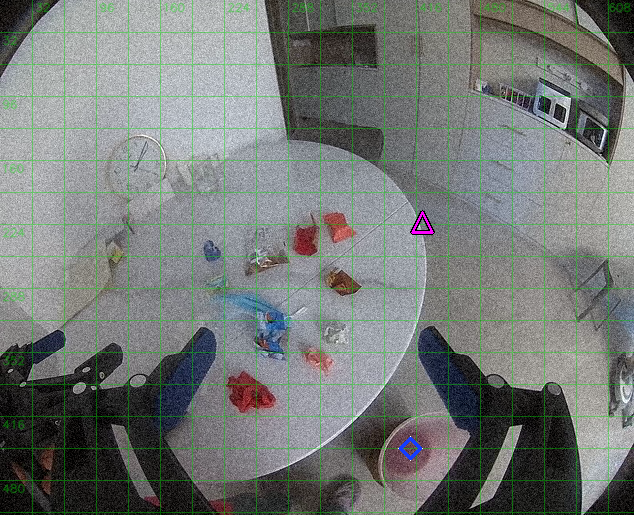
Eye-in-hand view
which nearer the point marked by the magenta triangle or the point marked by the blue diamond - the point marked by the blue diamond
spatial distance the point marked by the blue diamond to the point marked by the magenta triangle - 148 centimetres
